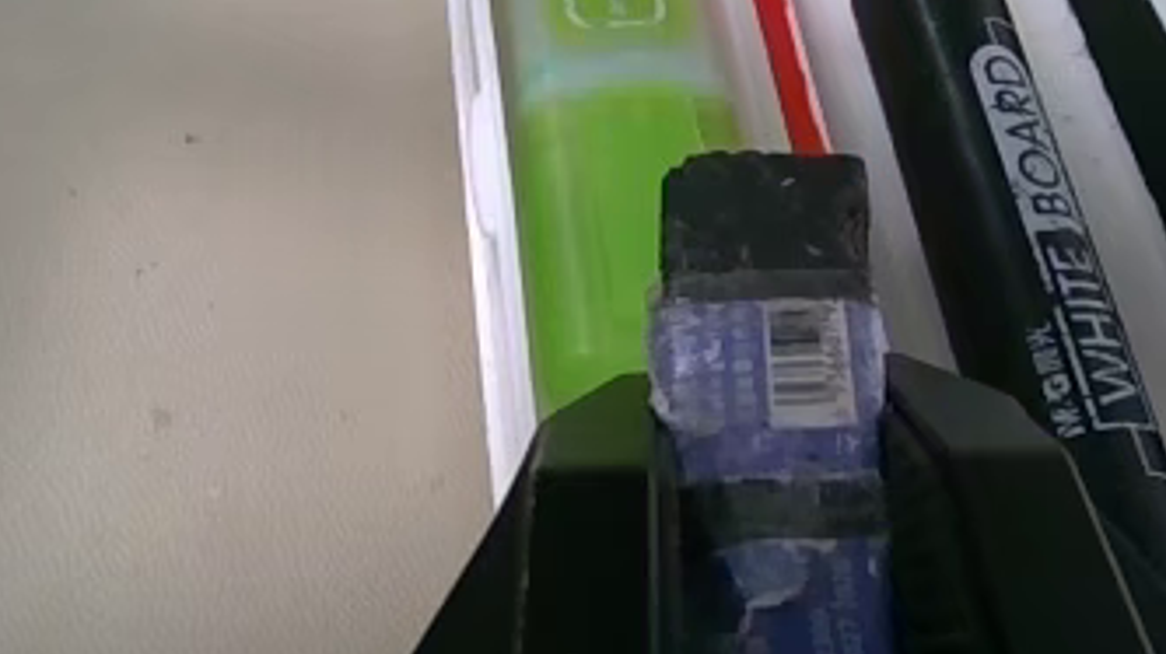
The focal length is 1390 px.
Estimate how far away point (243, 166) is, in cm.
16.2
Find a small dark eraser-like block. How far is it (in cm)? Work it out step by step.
Position in the image: (744, 211)
Opposite edges: (662, 219), (865, 223)
Size in pixels = sqrt((865 - 662)^2 + (223 - 219)^2) = 203 px
Real size ≈ 1.4 cm
Depth = focal length * real size / size in pixels = 1390 * 1.4 / 203 = 9.6 cm
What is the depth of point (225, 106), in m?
0.167
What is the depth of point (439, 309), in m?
0.154
